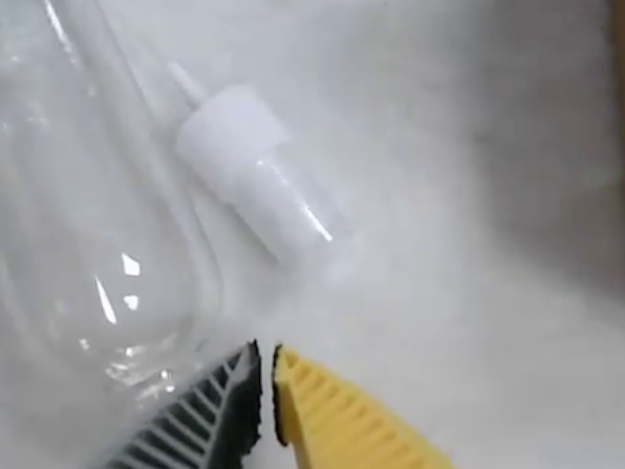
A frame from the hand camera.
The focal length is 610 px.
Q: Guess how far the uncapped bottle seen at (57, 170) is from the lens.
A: 0.169 meters
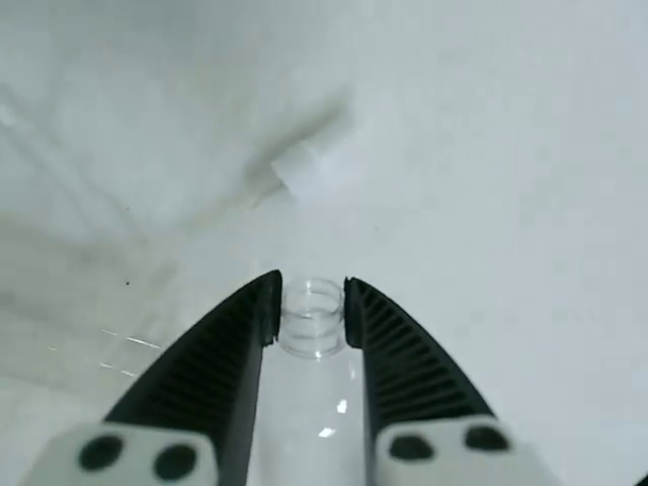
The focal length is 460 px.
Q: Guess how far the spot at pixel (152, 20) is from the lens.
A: 0.160 meters
